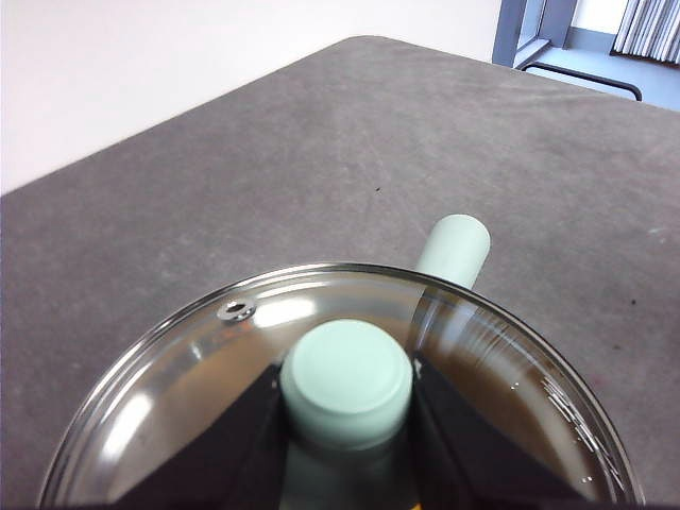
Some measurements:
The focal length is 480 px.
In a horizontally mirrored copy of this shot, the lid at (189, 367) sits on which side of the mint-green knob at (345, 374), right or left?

right

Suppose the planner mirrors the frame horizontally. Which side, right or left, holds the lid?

right

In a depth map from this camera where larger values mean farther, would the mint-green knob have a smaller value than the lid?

yes

